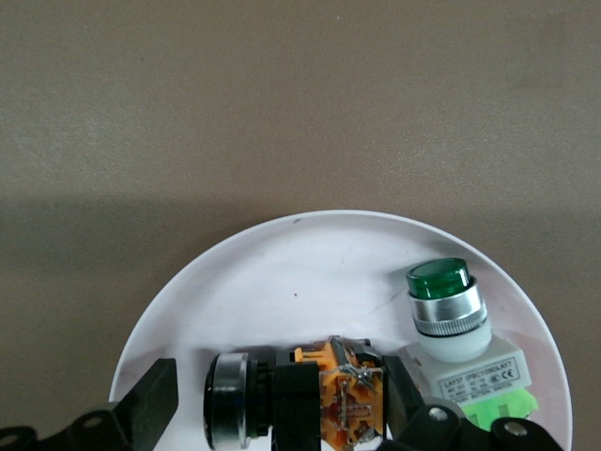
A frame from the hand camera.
fingertip-to-plate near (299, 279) displacement (centimeters): right by 0.9, up by 4.2, back by 0.9
